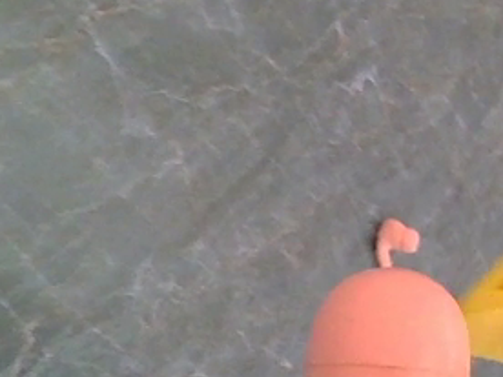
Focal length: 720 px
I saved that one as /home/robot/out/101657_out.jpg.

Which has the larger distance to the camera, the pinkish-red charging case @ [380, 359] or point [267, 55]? point [267, 55]
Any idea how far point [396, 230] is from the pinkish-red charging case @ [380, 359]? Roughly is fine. approximately 29 centimeters
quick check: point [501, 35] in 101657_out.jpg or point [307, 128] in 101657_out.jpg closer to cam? point [307, 128] in 101657_out.jpg
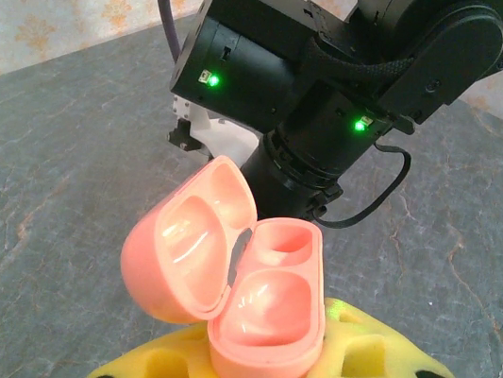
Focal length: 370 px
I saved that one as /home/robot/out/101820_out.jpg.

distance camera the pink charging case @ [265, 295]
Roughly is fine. approximately 8 centimeters
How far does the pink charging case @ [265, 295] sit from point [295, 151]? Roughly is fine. approximately 15 centimeters
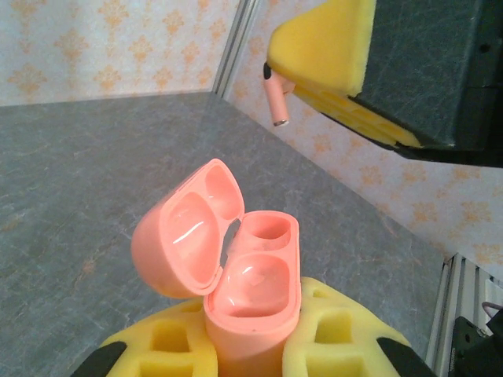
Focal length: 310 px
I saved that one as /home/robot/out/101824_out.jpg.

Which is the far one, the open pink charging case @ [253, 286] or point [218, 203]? point [218, 203]
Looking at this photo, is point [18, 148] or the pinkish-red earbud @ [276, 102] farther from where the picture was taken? point [18, 148]
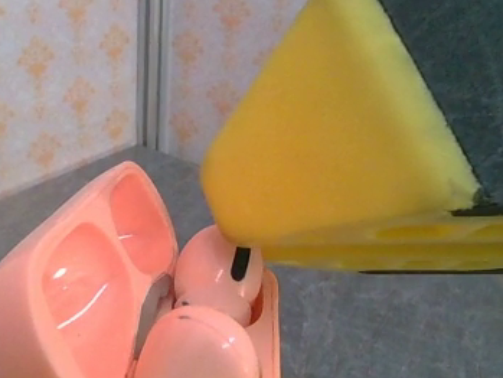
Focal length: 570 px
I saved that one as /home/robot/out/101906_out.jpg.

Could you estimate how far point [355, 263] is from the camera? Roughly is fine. approximately 11 centimeters
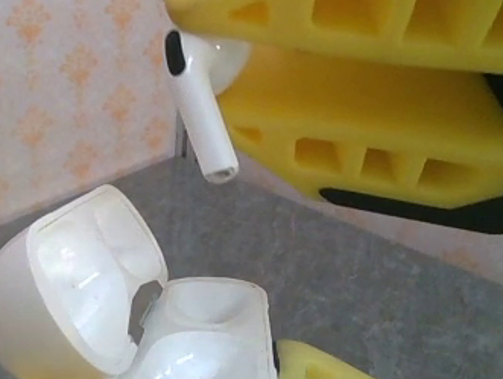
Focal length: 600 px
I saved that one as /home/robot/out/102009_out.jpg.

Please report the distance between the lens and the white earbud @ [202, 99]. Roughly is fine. approximately 9 centimeters
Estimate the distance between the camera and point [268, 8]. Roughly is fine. approximately 9 centimeters
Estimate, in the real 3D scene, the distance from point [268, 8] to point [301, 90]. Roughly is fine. approximately 3 centimeters
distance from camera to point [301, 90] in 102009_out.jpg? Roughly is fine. approximately 11 centimeters
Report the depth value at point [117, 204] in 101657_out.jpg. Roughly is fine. approximately 28 centimeters
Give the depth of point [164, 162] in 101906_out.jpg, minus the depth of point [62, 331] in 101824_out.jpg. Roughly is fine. 57 centimeters
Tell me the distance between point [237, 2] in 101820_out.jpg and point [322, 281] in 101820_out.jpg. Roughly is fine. approximately 13 centimeters
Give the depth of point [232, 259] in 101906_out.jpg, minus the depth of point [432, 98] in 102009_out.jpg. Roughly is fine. -2 centimeters
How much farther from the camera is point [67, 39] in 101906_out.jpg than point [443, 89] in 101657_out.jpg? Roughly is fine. 32 centimeters
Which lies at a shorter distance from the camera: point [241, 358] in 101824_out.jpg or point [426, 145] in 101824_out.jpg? point [241, 358] in 101824_out.jpg
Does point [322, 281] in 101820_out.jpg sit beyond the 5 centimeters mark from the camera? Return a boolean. true
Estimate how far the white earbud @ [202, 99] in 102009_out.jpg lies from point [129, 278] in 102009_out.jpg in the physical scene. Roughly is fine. approximately 3 centimeters
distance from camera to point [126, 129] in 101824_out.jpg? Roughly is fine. approximately 57 centimeters
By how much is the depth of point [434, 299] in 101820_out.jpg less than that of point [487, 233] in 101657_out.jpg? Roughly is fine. 7 centimeters
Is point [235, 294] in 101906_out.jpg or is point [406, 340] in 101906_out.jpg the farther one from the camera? point [406, 340] in 101906_out.jpg
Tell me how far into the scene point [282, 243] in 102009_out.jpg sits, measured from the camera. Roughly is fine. approximately 70 centimeters
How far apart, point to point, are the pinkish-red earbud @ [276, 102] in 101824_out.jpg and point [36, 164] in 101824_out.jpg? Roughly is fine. approximately 43 centimeters
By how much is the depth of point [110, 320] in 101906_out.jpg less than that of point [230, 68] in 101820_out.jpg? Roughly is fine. 11 centimeters
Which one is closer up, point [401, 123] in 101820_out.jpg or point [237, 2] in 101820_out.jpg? point [237, 2] in 101820_out.jpg
